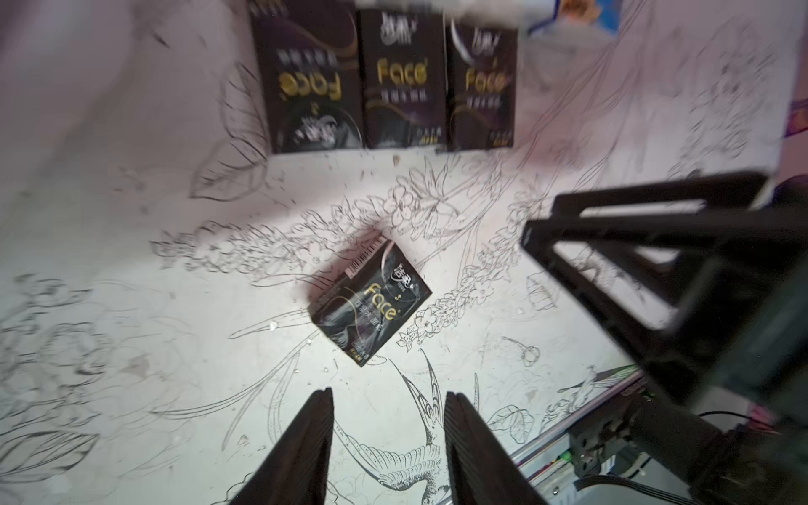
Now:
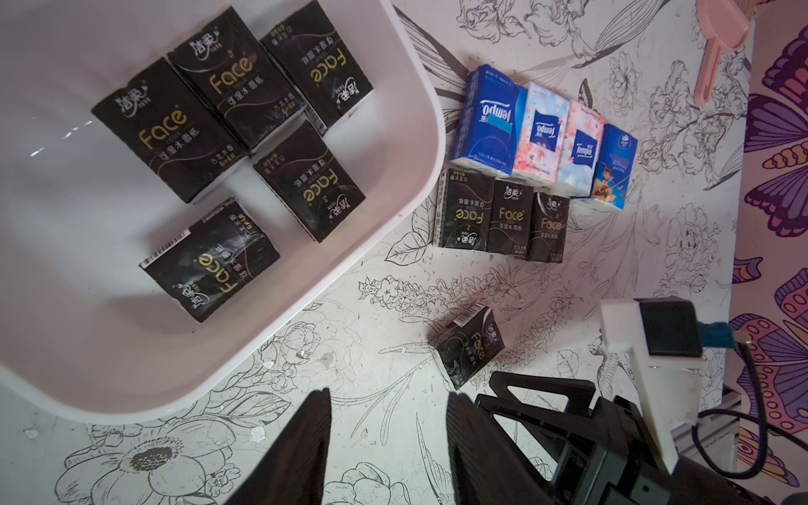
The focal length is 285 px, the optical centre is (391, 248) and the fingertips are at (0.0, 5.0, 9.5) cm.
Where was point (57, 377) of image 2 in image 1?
out of view
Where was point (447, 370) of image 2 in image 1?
[338, 345]
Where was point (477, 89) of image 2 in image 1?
out of view
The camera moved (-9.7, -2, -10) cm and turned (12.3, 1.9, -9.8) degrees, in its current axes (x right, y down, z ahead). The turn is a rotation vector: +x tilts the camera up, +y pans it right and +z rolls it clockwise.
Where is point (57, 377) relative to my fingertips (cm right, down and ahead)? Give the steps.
In image 1: out of view, so can't triangulate
Estimated depth: about 13.0 cm
Right of the camera: about -15.3 cm
Down from the camera: about 5.6 cm
Offset = (right, down, depth) - fingertips = (-15.3, 5.6, 13.0) - (0.0, 5.0, 9.5) = (-15.3, 0.6, 3.5) cm
Between the fingers? no
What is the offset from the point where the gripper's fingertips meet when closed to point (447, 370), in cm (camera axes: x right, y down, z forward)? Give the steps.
In image 1: (338, 345)
Lens distortion: small
Without the rotation = (338, 345) rotated by (-12.3, -1.9, 9.8) degrees = (299, 408)
Disparity in x = 299 - 447 = -148 px
Pixels from centre = 299 - 391 = -92 px
Depth = (focal length * move right - pixels from centre * move ahead) / disparity = (285 * (-9.7) - (-92) * (-10)) / (-148) = (-2764.5 - 920) / (-148) = -3684.5 / (-148) = 24.9 cm
Right of the camera: about 4.9 cm
Down from the camera: about 10.1 cm
Offset = (right, down, depth) - fingertips = (4.9, 10.1, 24.9) - (0.0, 5.0, 9.5) = (4.9, 5.1, 15.4) cm
Between the fingers? no
